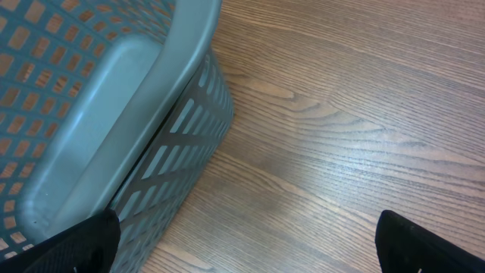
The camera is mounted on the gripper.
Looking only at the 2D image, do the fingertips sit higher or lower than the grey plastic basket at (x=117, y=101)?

Lower.

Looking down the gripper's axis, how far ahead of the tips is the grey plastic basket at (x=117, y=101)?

30.7 cm.

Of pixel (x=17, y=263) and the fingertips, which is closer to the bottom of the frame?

Pixel (x=17, y=263).

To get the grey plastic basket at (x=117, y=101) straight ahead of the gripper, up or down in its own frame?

Down.

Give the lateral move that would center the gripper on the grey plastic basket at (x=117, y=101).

Left by 20.4 cm.

